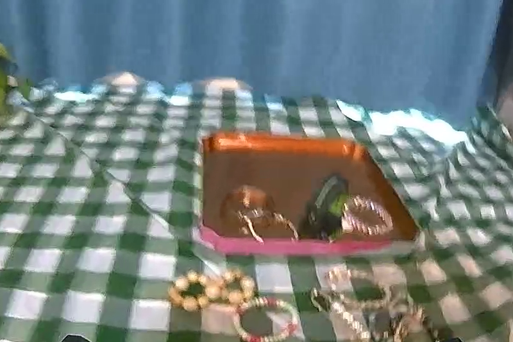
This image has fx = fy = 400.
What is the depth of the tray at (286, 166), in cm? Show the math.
True size ≈ 25.1 cm
Opposite edges: (203, 192), (399, 198)
Apparent size = √((399 − 203)² + (198 − 192)²) = 196 px
Depth = focal length × true size / apparent size = 400 × 25.1 / 196 = 51.2 cm
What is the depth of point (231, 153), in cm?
56.0
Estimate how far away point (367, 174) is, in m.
0.557
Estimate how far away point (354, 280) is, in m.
0.376
